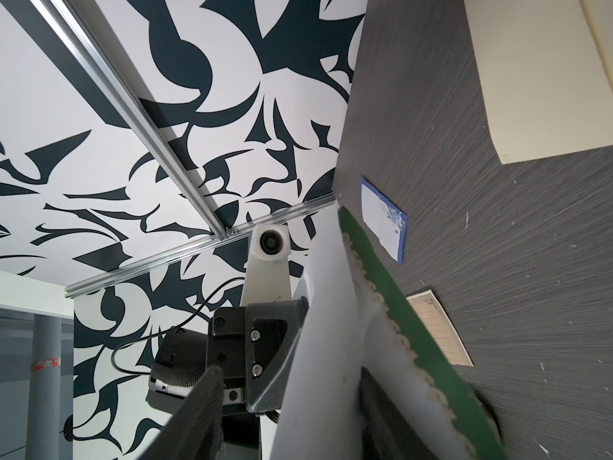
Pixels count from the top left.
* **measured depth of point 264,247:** 231 mm
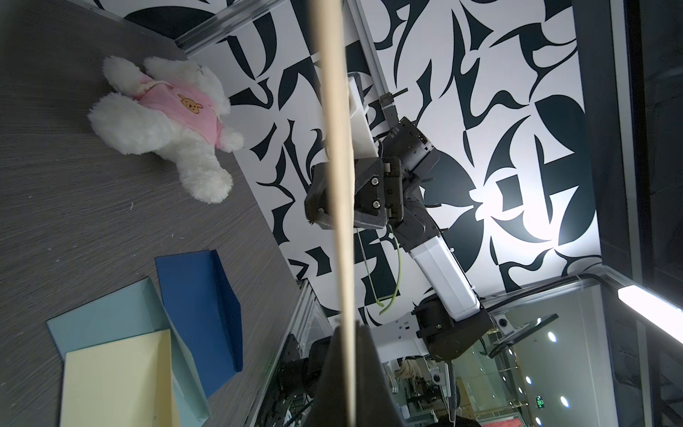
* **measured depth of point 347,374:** 68 mm
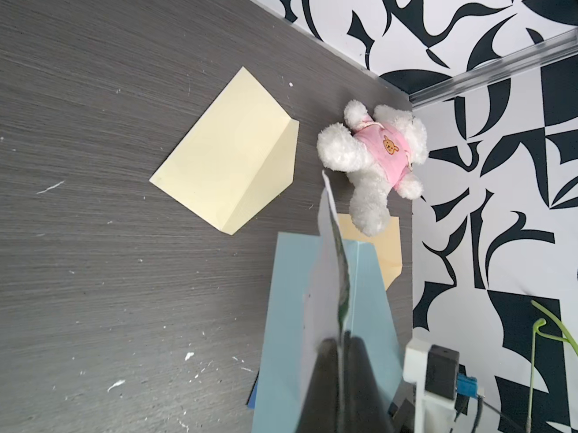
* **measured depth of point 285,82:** 521 mm
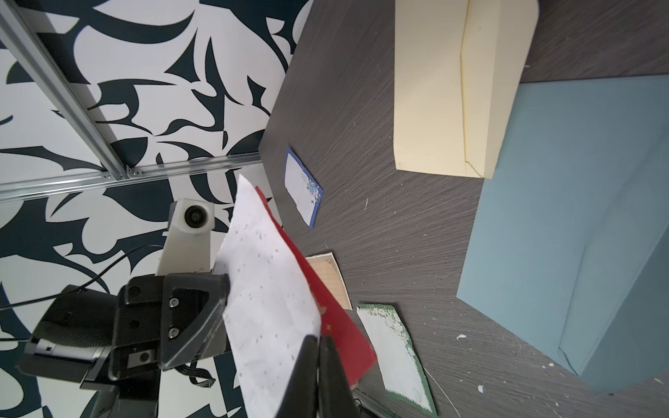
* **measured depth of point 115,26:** 347 mm
